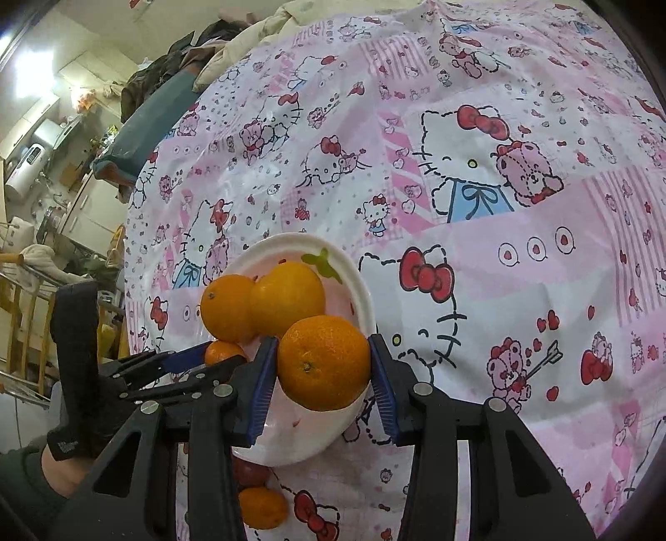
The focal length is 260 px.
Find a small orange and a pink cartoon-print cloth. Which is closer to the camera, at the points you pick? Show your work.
Small orange: pixel (225, 299), depth ≈ 20.3 cm
Pink cartoon-print cloth: pixel (482, 152), depth ≈ 16.1 cm
Depths: 16.1 < 20.3
Closer: pink cartoon-print cloth
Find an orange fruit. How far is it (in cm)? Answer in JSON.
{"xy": [322, 352], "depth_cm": 10.5}
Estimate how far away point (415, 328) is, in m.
0.15
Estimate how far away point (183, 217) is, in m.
0.35
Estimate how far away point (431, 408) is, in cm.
6.8
